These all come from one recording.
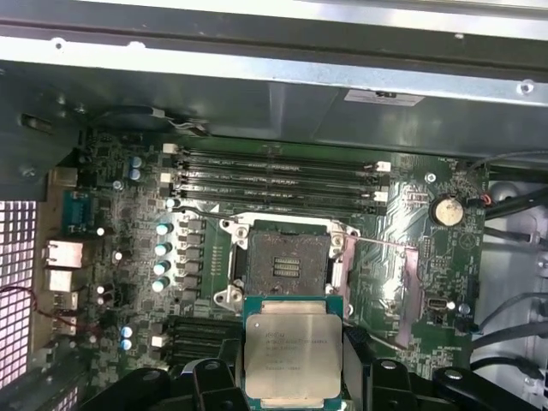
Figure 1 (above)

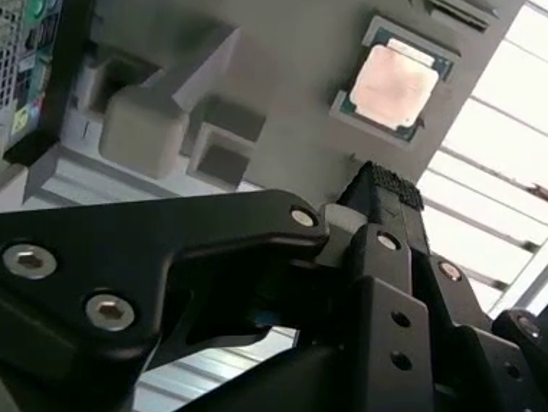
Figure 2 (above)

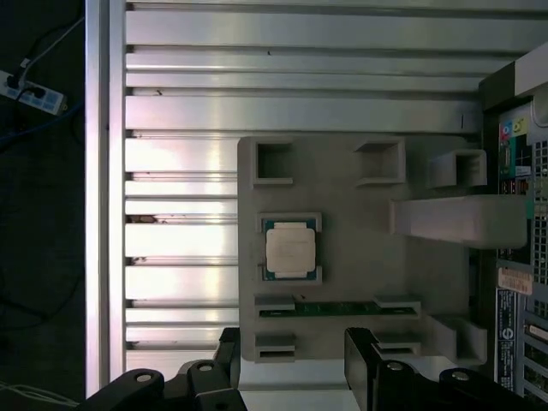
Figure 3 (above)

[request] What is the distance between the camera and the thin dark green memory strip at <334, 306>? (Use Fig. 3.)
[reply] 0.310 meters
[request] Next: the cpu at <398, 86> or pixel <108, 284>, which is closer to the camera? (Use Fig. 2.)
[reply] pixel <108, 284>
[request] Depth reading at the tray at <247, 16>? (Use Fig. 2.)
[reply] 0.339 meters
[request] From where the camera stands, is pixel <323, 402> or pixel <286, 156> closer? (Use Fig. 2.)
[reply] pixel <323, 402>
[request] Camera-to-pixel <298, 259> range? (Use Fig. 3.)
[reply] 0.298 meters
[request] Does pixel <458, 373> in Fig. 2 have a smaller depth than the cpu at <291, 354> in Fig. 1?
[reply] yep
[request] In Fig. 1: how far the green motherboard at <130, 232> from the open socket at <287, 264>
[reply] 0.120 meters
